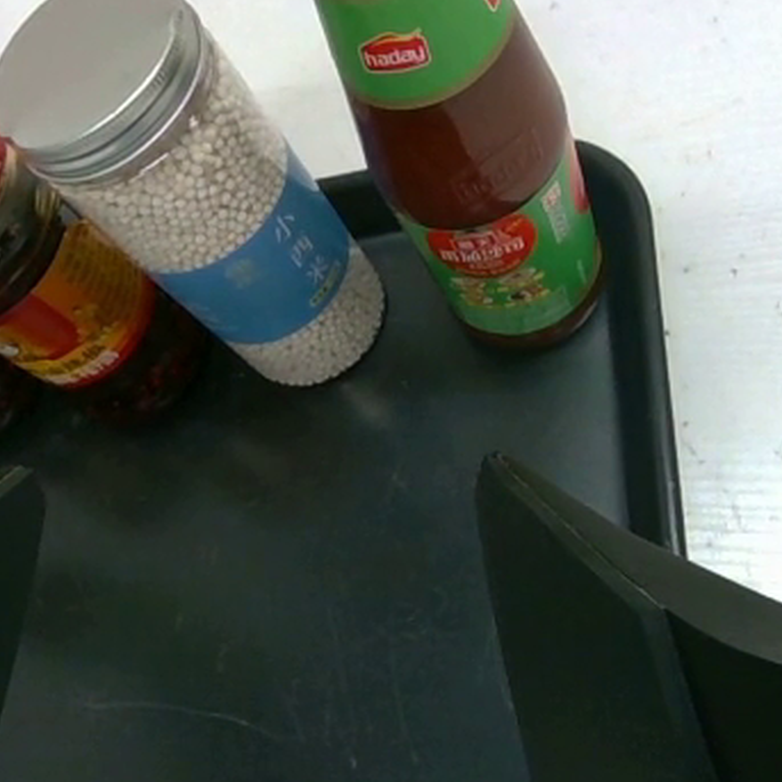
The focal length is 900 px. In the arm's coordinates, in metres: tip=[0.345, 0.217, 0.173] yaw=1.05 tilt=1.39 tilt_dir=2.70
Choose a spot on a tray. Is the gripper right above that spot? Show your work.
Tray: pixel (261, 707)
Spot straight below the gripper: (487, 649)
Error right in the picture ≈ -0.076 m
Error up in the picture ≈ -0.011 m
Picture right, in the arm's axes = (cos(yaw), sin(yaw)) = (cos(1.05), sin(1.05)) = (0.498, 0.867)
Picture up, in the arm's axes = (-sin(yaw), cos(yaw)) = (-0.867, 0.498)
Move = error right × picture right + error up × picture up = -0.076 × (0.498, 0.867) + (-0.011) × (-0.867, 0.498) = (-0.028, -0.071) m
Target = tip + move = (0.345, 0.217) + (-0.028, -0.071) = (0.317, 0.146) m
Distance to move = √((-0.028)² + (-0.071)²) = 0.076 m
Lined up (within 0.02 m)? 0.076 ≥ 0.02, so no
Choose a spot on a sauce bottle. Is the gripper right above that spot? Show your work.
Sauce bottle: pixel (452, 92)
Spot straight below the gripper: (487, 649)
Error right in the picture ≈ 0.037 m (measured in the arm's xy plane; from this camera angle, the point appears left of the landing spot)
Error up in the picture ≈ 0.092 m
Picture right, in the arm's axes = (cos(yaw), sin(yaw)) = (cos(1.05), sin(1.05)) = (0.498, 0.867)
Picture up, in the arm's axes = (-sin(yaw), cos(yaw)) = (-0.867, 0.498)
Move = error right × picture right + error up × picture up = 0.037 × (0.498, 0.867) + 0.092 × (-0.867, 0.498) = (-0.061, 0.078) m
Target = tip + move = (0.345, 0.217) + (-0.061, 0.078) = (0.284, 0.295) m
Distance to move = √((-0.061)² + 0.078²) = 0.099 m
Lined up (within 0.02 m)? 0.099 ≥ 0.02, so no
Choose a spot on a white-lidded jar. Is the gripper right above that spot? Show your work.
White-lidded jar: pixel (117, 96)
Spot straight below the gripper: (487, 649)
Error right in the picture ≈ -0.034 m
Error up in the picture ≈ 0.100 m
Picture right, in the arm's axes = (cos(yaw), sin(yaw)) = (cos(1.05), sin(1.05)) = (0.498, 0.867)
Picture up, in the arm's axes = (-sin(yaw), cos(yaw)) = (-0.867, 0.498)
Move = error right × picture right + error up × picture up = -0.034 × (0.498, 0.867) + 0.100 × (-0.867, 0.498) = (-0.104, 0.020) m
Target = tip + move = (0.345, 0.217) + (-0.104, 0.020) = (0.241, 0.237) m
Distance to move = √((-0.104)² + 0.020²) = 0.106 m
Lined up (within 0.02 m)? 0.106 ≥ 0.02, so no
